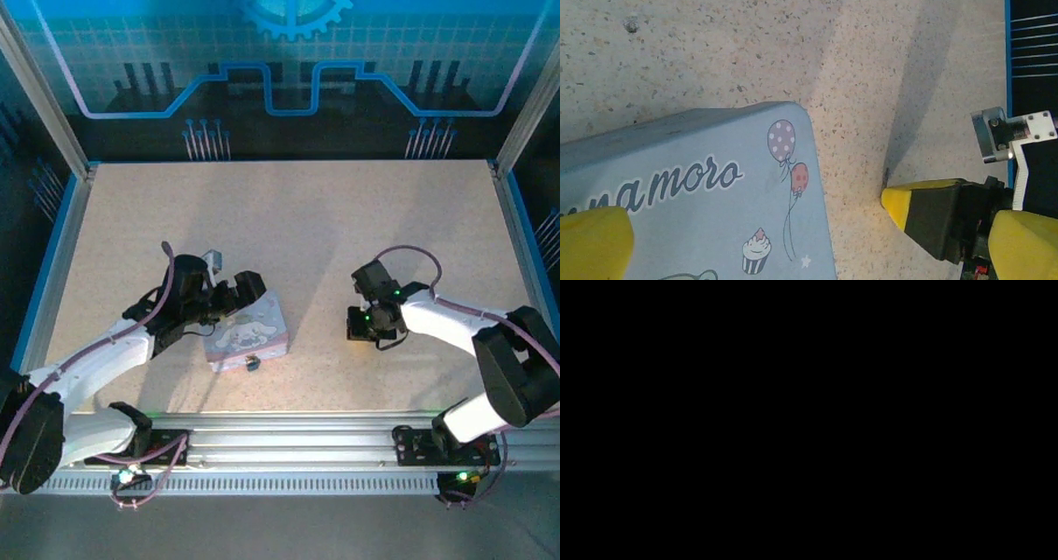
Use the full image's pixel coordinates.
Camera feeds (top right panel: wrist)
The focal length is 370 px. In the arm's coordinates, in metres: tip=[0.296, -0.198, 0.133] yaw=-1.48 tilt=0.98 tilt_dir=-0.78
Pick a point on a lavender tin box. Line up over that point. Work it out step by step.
Lavender tin box: at (693, 179)
Where the gripper would land: (708, 201)
Gap right in the image ≈ -0.006 m
Gap up in the image ≈ 0.009 m
Image right, in the arm's axes = (cos(yaw), sin(yaw)) = (cos(-1.48), sin(-1.48)) = (0.091, -0.996)
Image up, in the arm's axes = (-sin(yaw), cos(yaw)) = (0.996, 0.091)
Move = gap right · image right + gap up · image up = -0.006 · (0.091, -0.996) + 0.009 · (0.996, 0.091) = (0.008, 0.007) m
Goal = tip + move = (0.296, -0.198) + (0.008, 0.007) = (0.304, -0.191) m
Length of the move = √(0.008² + 0.007²) = 0.011 m
Lined up to begin with (within 0.02 m)? 0.011 < 0.02, so yes
